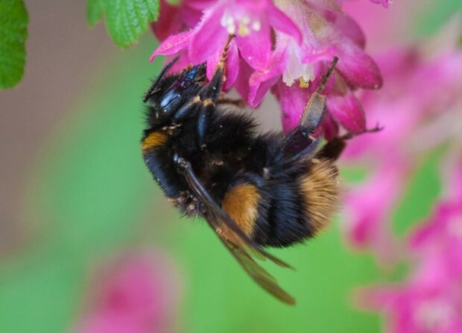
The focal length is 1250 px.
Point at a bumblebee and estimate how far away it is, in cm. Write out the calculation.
Pixel: (240, 168)
Edge pixels: (150, 89), (316, 233)
Apparent span = √((316 − 150)² + (233 − 89)²) = 220 px
Real span ≈ 1.8 cm
Distance from the camera = focal length × real span ÷ apparent span = 1250 × 1.8 ÷ 220 = 10.2 cm
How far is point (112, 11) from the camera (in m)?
0.093
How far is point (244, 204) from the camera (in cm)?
10.1
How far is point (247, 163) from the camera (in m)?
0.103
